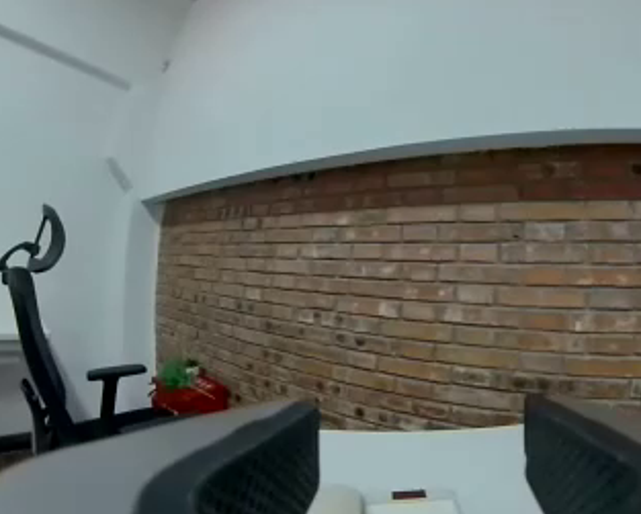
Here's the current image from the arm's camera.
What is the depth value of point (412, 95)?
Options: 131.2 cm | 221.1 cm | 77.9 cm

77.9 cm

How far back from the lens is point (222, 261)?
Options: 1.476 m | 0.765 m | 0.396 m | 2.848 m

1.476 m

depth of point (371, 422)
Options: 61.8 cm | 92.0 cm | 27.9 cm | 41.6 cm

92.0 cm

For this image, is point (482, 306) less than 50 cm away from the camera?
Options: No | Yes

No

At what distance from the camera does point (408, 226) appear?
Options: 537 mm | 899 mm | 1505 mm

899 mm

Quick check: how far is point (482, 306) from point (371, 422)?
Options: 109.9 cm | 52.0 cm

52.0 cm

